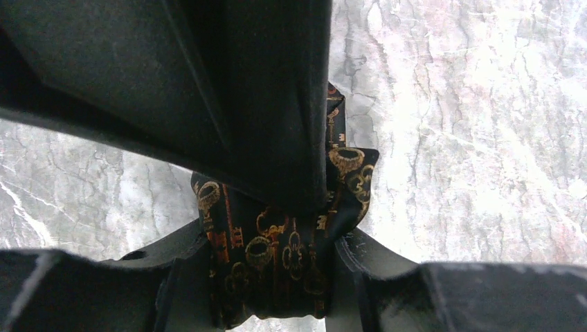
Q: What's the z-distance of the surface at <356, 126> from the camera (cm)?
A: 15.7 centimetres from the camera.
Q: From this vantage point, how far off is the surface at <461, 45> (cm)?
A: It's roughly 15.7 centimetres from the lens.
Q: Can you tell me which is farther away, the surface at <280, 274> or the surface at <76, 199>?
A: I'd go with the surface at <76, 199>.
Q: depth of the surface at <387, 153>
Use cm.
A: The surface at <387, 153> sits about 15.7 centimetres away.
